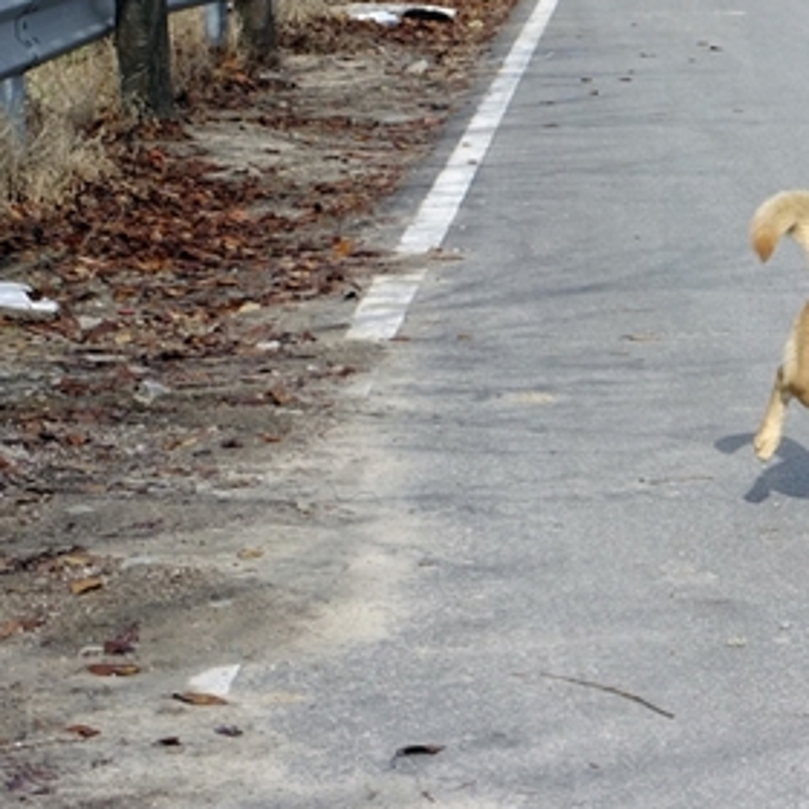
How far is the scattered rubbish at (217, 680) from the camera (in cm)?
542.2
